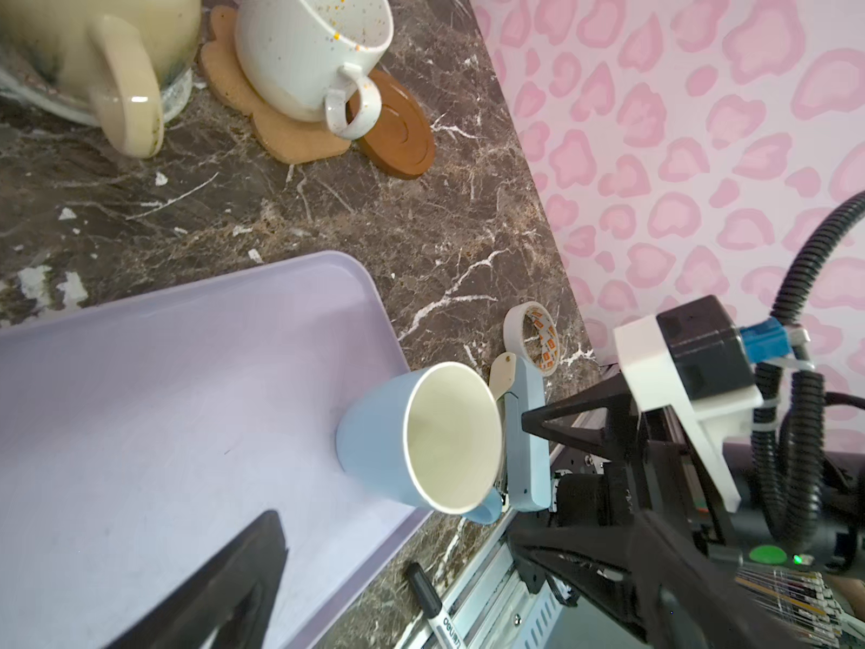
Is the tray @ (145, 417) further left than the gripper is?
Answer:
yes
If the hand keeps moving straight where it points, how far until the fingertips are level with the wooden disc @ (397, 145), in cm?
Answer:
36.1 cm
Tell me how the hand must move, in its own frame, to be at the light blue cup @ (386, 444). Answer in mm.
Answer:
left by 36 mm, down by 60 mm, forward by 93 mm
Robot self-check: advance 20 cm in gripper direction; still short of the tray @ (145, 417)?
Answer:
no
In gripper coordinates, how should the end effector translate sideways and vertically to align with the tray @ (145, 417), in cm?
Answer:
left by 17.0 cm, down by 4.7 cm
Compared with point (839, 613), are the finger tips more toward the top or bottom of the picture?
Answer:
top
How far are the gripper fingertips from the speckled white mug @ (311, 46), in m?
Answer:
0.283 m
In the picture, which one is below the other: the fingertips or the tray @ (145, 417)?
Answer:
the fingertips
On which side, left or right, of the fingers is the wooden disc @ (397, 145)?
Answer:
left
